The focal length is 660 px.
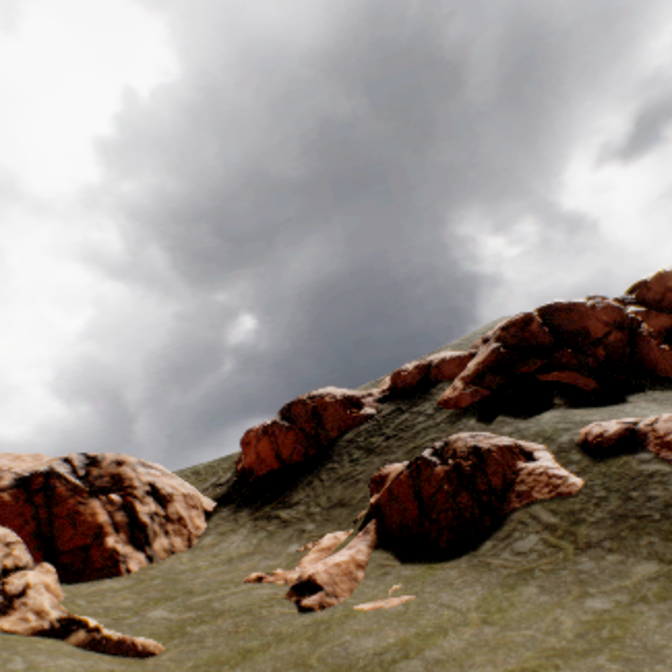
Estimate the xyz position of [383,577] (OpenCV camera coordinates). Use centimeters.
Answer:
(145, 738, 1906)

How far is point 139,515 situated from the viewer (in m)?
27.4

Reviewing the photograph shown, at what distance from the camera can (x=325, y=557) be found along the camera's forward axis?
870 inches

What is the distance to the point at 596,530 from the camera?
1742cm

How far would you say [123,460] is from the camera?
29.9m

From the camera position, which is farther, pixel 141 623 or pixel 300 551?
pixel 300 551

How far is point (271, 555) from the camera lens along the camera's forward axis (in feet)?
79.8

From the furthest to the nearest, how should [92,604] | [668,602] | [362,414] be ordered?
[362,414] > [92,604] > [668,602]

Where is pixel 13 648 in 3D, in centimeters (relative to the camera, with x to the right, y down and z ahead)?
(-736, 722, 1465)

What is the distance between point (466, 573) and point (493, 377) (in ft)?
42.5

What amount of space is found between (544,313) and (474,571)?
17684 mm

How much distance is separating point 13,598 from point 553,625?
44.4 ft

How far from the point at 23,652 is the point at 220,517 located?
16.3m

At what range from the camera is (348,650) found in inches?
566

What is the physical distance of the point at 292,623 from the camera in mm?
16769

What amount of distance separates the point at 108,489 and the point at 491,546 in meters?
17.2

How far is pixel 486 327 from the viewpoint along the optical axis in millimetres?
37606

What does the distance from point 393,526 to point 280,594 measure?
15.3 ft

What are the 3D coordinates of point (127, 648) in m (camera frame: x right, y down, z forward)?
(-5.13, 7.78, 15.66)

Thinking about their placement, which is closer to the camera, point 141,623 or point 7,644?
point 7,644

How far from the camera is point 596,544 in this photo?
16911mm

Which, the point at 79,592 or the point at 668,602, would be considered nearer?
the point at 668,602

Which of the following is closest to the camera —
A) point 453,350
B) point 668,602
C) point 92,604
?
point 668,602
